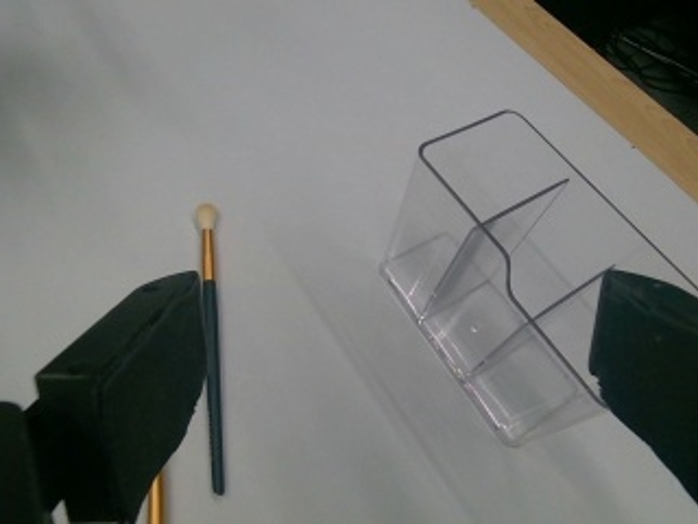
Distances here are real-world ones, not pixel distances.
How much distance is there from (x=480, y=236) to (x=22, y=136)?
29.7 centimetres

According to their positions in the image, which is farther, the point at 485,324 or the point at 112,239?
the point at 112,239

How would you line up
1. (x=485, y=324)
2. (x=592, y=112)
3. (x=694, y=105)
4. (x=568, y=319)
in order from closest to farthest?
(x=485, y=324), (x=568, y=319), (x=592, y=112), (x=694, y=105)

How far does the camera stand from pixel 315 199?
12.24 inches

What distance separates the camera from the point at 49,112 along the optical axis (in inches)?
12.53

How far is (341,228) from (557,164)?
135 millimetres

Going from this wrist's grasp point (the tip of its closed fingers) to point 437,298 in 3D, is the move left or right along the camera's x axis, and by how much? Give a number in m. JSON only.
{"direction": "right", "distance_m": 0.035}

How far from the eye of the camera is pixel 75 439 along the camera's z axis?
6.1cm

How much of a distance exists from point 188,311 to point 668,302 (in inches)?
3.18

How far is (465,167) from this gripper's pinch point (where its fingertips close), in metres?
0.136

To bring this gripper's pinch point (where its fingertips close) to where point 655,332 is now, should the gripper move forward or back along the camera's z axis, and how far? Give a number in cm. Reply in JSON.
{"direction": "back", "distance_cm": 3.7}

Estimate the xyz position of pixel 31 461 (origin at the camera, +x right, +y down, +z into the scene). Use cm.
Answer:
(-3.6, 2.3, 5.4)

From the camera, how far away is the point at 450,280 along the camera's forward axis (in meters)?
0.224

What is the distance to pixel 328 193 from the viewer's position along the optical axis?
315 mm

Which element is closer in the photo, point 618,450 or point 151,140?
point 618,450

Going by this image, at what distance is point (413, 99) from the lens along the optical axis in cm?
37.2

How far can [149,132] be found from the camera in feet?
1.055

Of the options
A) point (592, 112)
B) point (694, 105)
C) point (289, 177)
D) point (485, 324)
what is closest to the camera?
point (485, 324)

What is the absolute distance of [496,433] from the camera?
24.8 centimetres

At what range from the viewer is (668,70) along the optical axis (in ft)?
5.323

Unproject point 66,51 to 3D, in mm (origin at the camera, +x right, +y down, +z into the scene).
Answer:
(-207, -155, 348)

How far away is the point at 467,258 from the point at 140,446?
159 mm

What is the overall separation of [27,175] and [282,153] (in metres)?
0.158

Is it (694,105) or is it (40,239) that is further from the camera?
(694,105)

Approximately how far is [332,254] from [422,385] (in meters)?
0.094

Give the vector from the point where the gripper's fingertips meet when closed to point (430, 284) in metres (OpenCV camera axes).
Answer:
(0.032, 0.005, 0.130)

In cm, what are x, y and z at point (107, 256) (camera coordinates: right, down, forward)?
(-13.8, -0.3, 27.2)
